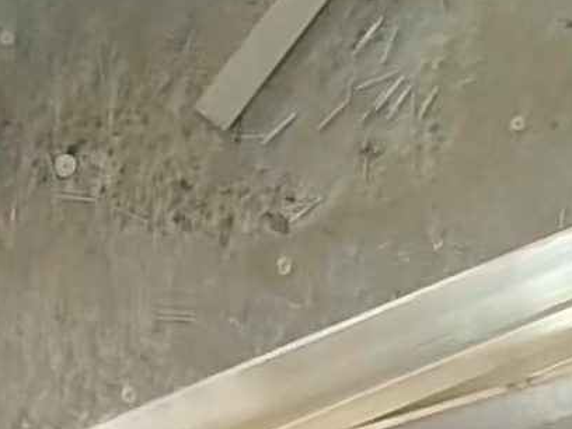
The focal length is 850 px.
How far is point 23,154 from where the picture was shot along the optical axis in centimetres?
110.6

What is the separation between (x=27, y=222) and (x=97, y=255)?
9.9 cm

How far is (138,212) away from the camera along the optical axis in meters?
1.077

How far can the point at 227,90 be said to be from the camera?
3.536 ft

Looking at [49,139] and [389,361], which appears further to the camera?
[49,139]

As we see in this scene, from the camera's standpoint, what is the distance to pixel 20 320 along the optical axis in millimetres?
1076

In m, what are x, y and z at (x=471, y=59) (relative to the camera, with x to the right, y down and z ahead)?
(0.229, -0.191, 1.031)

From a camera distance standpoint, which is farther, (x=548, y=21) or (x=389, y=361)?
(x=548, y=21)

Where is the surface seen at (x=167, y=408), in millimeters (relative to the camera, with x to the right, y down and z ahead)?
(-70, 116, 527)

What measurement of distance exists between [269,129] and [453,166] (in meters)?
0.232

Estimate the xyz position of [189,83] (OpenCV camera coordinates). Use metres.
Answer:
(-0.119, -0.165, 1.085)

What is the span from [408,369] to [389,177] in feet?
1.756

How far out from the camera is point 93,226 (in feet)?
3.542

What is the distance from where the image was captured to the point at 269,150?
1066 millimetres

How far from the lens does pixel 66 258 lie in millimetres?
1078

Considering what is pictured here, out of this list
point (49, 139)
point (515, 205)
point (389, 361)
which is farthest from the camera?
point (49, 139)

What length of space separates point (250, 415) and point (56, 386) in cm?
60.4

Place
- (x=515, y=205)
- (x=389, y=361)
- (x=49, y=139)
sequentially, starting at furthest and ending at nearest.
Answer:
(x=49, y=139) > (x=515, y=205) > (x=389, y=361)

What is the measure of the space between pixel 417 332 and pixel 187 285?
1.877 ft

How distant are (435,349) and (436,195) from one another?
52.2 centimetres

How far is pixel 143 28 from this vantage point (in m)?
1.099

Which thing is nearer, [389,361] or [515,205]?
[389,361]

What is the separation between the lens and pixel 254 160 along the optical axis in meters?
1.066
